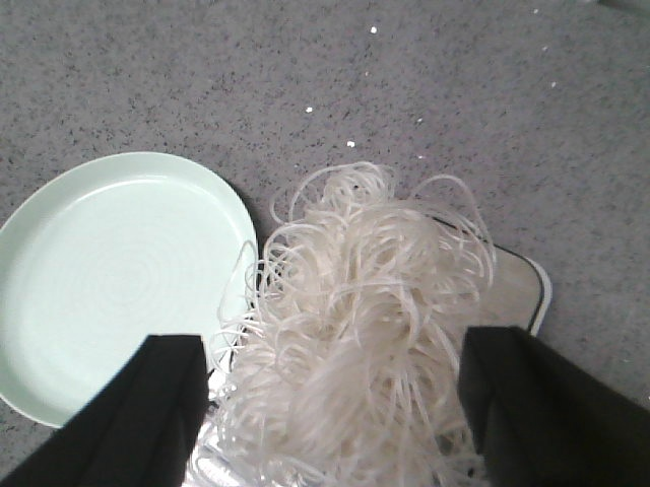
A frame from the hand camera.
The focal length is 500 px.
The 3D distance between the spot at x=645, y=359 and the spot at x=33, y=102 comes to 18 inches.
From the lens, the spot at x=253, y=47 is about 16 inches away.
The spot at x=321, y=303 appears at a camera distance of 9 inches.
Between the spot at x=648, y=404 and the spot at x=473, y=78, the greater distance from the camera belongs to the spot at x=473, y=78.
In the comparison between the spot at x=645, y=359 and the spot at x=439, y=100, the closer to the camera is the spot at x=645, y=359.
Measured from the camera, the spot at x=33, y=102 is 16 inches away.
